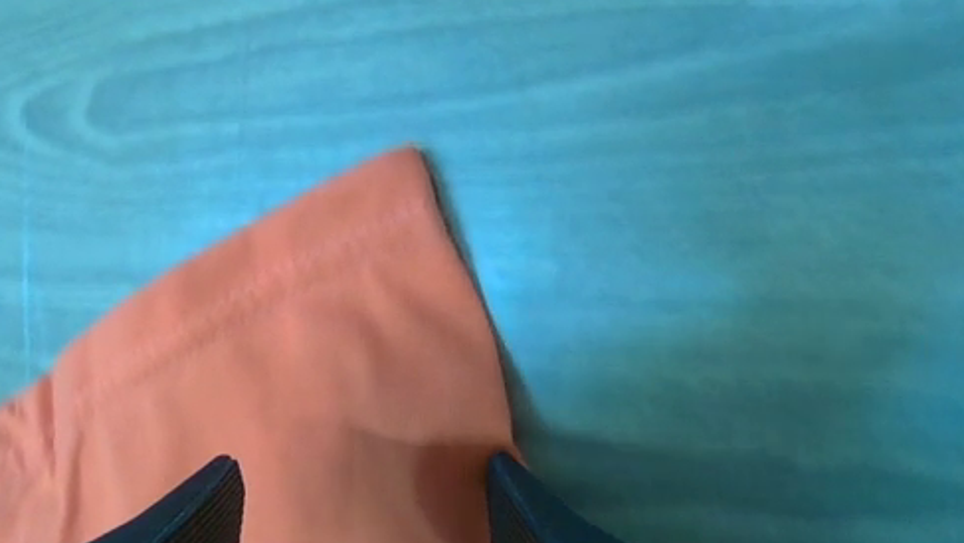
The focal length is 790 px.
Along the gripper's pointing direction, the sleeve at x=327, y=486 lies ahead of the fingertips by 1.0 centimetres.
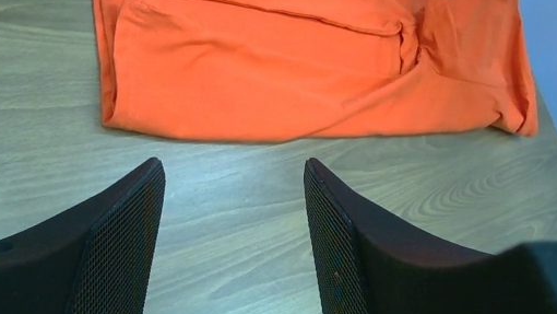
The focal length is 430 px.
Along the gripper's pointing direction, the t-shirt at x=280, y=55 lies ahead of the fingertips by 21.3 centimetres.
